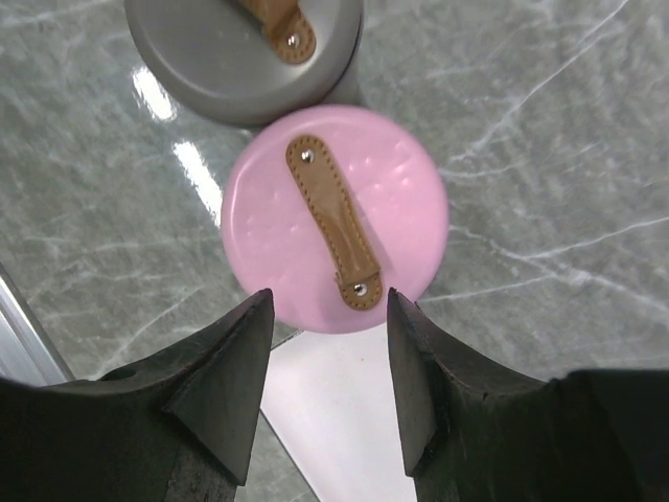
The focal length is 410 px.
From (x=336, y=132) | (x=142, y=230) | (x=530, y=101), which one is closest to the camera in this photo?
(x=336, y=132)

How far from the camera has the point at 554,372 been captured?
35.4 centimetres

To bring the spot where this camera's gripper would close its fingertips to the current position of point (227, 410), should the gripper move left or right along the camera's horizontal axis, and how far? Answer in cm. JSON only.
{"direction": "left", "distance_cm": 2.1}

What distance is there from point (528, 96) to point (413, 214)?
21.9 cm

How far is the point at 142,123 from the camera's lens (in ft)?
1.13

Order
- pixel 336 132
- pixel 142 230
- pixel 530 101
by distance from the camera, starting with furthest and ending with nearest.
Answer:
pixel 142 230 > pixel 530 101 > pixel 336 132

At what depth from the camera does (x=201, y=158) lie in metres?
0.35

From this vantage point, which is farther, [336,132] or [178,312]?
[178,312]

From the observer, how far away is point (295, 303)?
0.19 m

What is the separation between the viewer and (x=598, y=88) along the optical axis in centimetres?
33.0

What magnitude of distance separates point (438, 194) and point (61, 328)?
360mm

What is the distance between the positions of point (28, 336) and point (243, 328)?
37.0 cm

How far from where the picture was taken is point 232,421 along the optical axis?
0.10 metres

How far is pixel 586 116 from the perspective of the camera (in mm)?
332

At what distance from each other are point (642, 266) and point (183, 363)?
1.265ft

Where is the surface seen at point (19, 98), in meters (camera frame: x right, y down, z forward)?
(-0.276, -0.128, 0.347)

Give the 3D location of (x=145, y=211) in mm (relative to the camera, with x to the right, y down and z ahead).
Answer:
(-169, -32, 353)

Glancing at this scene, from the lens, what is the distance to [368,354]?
33.9cm

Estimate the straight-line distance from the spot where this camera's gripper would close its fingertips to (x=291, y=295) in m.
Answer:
0.04

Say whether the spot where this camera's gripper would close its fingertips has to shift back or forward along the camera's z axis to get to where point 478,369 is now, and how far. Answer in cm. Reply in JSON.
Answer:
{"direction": "back", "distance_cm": 7.0}

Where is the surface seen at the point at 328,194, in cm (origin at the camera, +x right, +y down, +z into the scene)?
(-0.6, -2.4, 18.0)

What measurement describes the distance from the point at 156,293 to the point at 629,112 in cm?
42.5

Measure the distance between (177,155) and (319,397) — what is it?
0.775 ft

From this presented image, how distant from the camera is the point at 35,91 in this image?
34.6cm

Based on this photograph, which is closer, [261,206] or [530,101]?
[261,206]

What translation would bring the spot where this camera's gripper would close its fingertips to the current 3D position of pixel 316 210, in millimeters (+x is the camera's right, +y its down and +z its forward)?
(-6, -35, 31)

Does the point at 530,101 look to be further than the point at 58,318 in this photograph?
No
